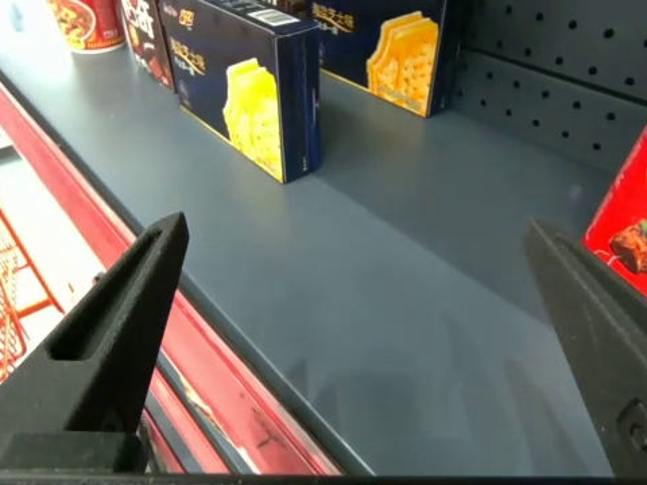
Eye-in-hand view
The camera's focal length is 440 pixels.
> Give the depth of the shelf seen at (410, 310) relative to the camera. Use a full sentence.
The estimated depth of the shelf seen at (410, 310) from the camera is 26.5 cm.
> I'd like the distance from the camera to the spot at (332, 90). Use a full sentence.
In this image, the depth of the spot at (332, 90) is roughly 46.3 cm.
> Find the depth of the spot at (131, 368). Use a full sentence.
The spot at (131, 368) lies at roughly 8.7 cm from the camera.
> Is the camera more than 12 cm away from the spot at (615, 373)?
No.
